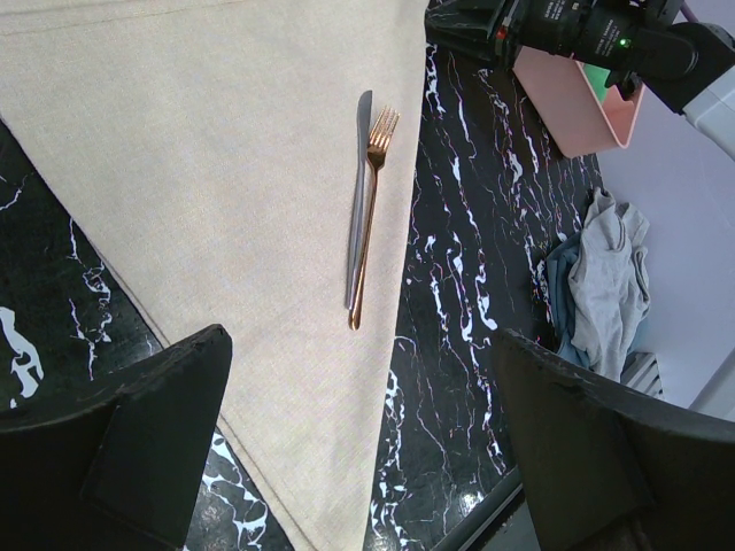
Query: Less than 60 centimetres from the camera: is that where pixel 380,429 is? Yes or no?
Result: Yes
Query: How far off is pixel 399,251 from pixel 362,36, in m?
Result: Around 0.215 metres
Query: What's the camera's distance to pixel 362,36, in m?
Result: Around 0.436 metres
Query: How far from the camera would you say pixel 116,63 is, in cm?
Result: Around 29.4 centimetres
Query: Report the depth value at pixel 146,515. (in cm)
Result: Around 9.1 centimetres
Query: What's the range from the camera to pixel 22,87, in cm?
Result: Around 26.0 centimetres
